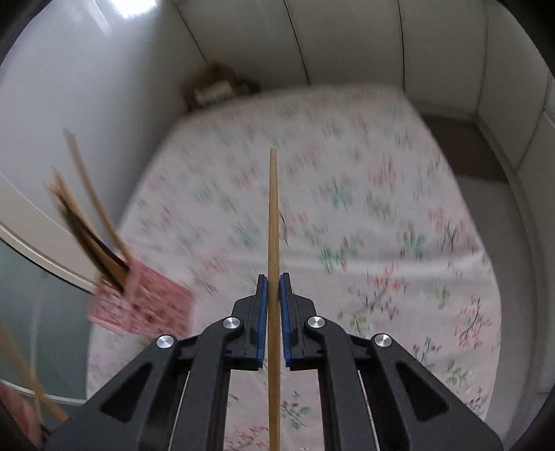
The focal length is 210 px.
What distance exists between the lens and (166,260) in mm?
288

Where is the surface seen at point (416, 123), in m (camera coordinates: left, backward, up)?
(-0.245, -0.275, 0.183)

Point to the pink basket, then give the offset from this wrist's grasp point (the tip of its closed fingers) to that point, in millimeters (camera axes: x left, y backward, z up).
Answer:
(146, 309), offset (121, -35, -38)

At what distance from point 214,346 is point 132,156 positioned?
0.614m

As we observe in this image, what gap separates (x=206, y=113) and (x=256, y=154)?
0.281 meters

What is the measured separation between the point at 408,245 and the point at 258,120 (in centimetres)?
35.2

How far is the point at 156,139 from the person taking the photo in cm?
55.6

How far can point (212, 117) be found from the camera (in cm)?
46.4

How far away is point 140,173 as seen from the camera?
0.517m

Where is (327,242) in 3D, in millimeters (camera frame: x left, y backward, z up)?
(-60, -233, -14)

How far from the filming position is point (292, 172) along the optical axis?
298 millimetres

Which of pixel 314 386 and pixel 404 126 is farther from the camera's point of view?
pixel 404 126

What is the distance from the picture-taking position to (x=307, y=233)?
0.807 ft

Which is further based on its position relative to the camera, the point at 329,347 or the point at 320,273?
the point at 320,273

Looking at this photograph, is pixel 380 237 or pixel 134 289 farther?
pixel 380 237

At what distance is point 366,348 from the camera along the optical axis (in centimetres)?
6.4

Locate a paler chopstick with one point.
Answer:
(273, 226)

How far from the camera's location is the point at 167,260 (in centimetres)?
28.8

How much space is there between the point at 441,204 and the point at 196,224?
1.113ft
